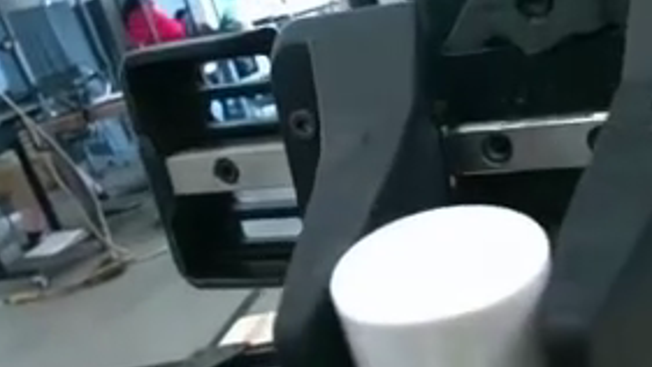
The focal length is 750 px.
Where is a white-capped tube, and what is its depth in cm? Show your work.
Location: (442, 275)
Endpoints: (351, 346), (534, 339)
Size in pixels = sqrt((534 - 351)^2 + (346 - 339)^2) = 183 px
True size: about 1.8 cm
Distance = focal length * true size / size in pixels = 750 * 1.8 / 183 = 7.4 cm
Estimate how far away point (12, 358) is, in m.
3.378
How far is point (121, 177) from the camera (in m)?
4.608
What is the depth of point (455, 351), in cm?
7.1
